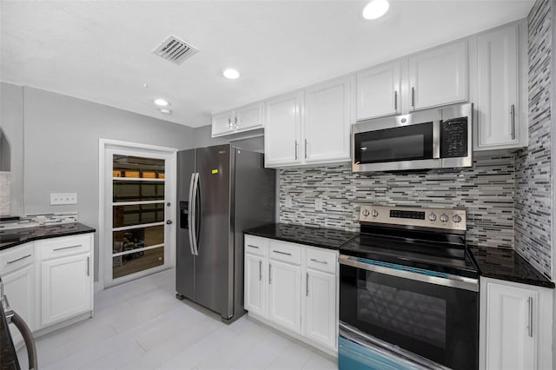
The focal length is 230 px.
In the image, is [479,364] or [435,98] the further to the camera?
[435,98]

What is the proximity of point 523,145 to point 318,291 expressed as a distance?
1.66 m

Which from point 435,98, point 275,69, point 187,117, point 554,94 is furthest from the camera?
point 187,117

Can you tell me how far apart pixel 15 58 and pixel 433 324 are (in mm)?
3639

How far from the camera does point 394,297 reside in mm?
1479

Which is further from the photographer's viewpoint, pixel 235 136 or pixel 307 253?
pixel 235 136

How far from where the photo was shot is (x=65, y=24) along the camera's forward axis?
151 centimetres

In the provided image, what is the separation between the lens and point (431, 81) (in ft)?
5.46

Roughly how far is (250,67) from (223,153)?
2.73 ft

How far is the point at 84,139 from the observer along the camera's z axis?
2830 millimetres

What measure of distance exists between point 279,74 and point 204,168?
1.23 metres

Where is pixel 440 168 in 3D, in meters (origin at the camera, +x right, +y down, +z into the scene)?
(1.10, -0.12, 1.57)

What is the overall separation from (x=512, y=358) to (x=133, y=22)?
291 centimetres

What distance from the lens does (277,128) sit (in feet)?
8.07

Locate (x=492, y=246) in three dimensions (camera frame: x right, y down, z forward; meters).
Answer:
(1.60, 0.46, 1.73)

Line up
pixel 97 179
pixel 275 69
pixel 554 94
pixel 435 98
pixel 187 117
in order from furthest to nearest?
pixel 187 117 → pixel 97 179 → pixel 275 69 → pixel 435 98 → pixel 554 94

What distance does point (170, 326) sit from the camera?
2273 millimetres

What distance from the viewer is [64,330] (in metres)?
2.16

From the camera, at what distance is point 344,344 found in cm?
166

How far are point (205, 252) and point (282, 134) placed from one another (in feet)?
4.93

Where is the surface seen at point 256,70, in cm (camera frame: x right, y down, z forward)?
(-19, -101, 206)

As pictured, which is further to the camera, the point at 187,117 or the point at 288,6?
the point at 187,117

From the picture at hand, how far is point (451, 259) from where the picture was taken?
56.9 inches
